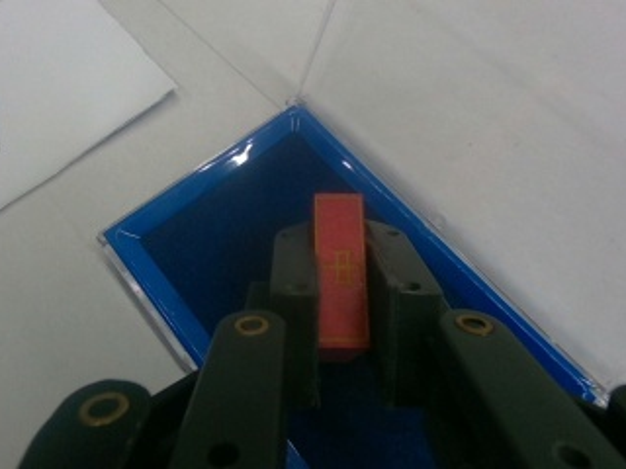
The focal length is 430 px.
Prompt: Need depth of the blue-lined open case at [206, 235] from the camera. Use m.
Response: about 0.14 metres

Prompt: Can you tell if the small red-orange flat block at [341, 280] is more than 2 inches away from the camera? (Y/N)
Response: Y

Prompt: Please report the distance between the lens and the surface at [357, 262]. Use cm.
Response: about 9 centimetres

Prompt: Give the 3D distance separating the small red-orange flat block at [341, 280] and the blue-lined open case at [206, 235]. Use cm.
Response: about 6 centimetres

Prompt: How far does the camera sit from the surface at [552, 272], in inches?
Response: about 6 inches

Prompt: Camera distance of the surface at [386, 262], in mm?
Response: about 85 millimetres

